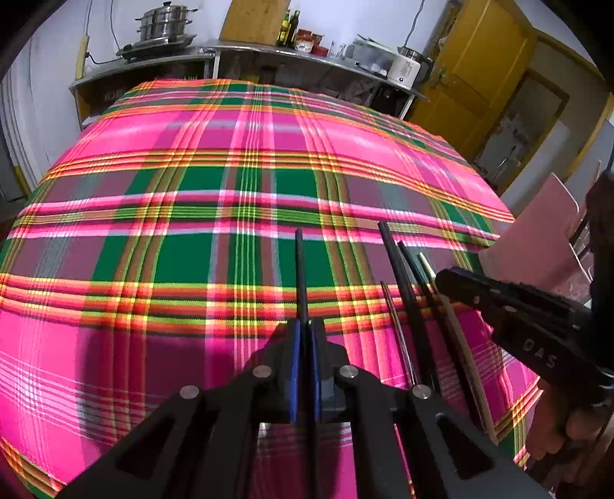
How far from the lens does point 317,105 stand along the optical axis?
1.097 ft

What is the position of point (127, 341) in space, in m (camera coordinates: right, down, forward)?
(-0.094, 0.041, 0.095)

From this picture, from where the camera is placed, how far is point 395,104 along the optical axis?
111.5 centimetres

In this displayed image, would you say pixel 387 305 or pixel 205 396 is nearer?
pixel 205 396

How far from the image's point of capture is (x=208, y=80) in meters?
0.33

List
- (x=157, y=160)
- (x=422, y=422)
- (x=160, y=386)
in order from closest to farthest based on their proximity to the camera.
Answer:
(x=422, y=422)
(x=160, y=386)
(x=157, y=160)

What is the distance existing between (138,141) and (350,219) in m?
0.23

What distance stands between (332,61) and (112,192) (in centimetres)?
120.0

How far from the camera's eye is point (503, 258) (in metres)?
0.19

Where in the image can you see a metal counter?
(268, 50)

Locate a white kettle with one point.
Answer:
[403, 69]

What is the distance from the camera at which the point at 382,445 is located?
0.04 metres

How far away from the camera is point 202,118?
228 millimetres

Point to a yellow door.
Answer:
[479,77]

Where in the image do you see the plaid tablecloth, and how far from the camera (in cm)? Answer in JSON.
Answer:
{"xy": [172, 250], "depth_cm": 13.2}

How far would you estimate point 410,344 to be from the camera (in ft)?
0.45

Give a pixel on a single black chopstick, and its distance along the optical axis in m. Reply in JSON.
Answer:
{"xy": [300, 268], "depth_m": 0.149}

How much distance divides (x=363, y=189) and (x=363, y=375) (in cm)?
17.6

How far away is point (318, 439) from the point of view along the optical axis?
96mm

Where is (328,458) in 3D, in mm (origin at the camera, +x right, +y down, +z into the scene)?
(13, 100, 91)

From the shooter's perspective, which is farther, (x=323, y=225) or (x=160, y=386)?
(x=323, y=225)

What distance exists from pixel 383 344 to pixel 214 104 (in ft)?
1.15
